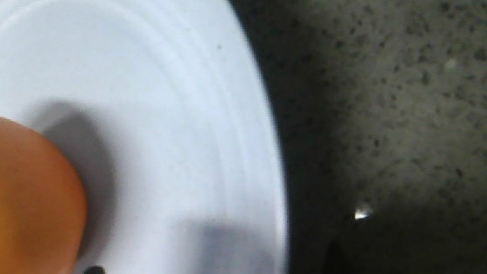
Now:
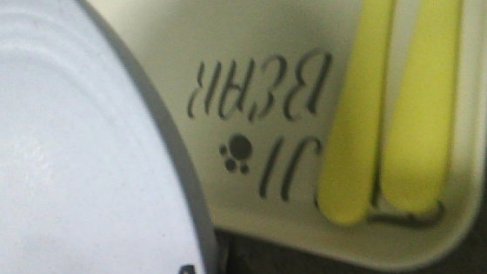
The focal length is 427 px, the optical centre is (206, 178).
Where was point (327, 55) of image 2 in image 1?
out of view
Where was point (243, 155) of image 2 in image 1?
out of view
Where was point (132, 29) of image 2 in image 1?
out of view
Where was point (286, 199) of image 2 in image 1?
out of view
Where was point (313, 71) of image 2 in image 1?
out of view
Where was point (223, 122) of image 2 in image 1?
out of view
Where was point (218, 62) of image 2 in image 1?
out of view
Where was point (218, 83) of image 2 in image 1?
out of view
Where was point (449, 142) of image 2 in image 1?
out of view
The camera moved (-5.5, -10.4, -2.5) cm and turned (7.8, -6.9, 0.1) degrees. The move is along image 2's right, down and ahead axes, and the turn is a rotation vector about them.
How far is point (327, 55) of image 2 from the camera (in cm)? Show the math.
Match in image 1: out of view, so can't triangulate
Estimated depth ≈ 19.3 cm
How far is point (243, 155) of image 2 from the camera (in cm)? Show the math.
Match in image 1: out of view, so can't triangulate
Estimated depth ≈ 21.8 cm
